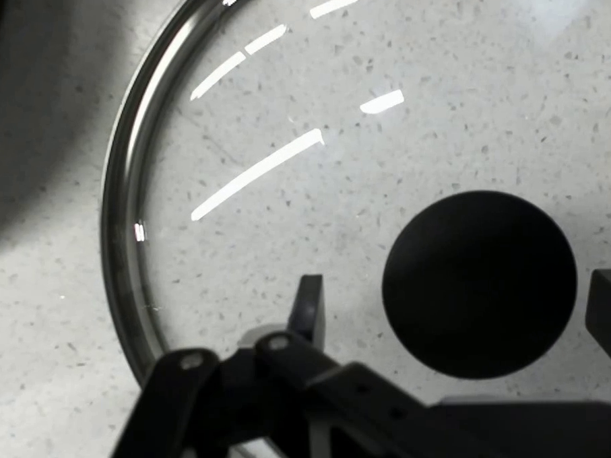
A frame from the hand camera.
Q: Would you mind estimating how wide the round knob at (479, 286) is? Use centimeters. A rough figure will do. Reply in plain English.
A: In reality, the round knob at (479, 286) is 6 centimeters wide.
